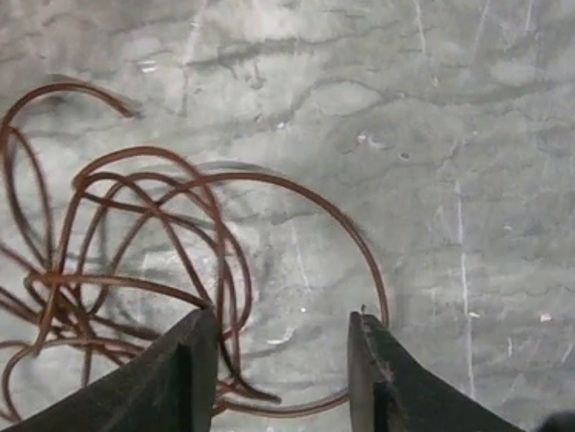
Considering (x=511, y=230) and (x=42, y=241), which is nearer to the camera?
(x=511, y=230)

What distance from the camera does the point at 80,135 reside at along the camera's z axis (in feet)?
0.589

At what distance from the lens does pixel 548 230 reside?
6.44 inches

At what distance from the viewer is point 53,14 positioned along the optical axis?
17.0 centimetres

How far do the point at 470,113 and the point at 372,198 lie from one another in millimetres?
32

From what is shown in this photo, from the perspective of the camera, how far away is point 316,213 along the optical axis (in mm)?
174

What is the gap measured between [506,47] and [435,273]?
5.8cm

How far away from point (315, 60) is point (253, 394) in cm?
9.7

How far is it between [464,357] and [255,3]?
106 millimetres

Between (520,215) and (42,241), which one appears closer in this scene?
(520,215)

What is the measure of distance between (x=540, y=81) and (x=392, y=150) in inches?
1.48

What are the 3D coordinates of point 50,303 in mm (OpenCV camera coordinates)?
(-70, 26, 198)

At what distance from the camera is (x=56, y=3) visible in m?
0.169

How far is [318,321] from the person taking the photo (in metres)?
0.184

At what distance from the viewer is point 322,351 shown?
186 millimetres

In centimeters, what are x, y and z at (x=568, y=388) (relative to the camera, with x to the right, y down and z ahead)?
(7.6, 4.6, 17.6)

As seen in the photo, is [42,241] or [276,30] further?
[42,241]

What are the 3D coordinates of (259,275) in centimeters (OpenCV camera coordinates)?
(-0.7, 1.6, 18.3)

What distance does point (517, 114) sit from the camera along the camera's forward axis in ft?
0.514

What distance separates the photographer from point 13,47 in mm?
175
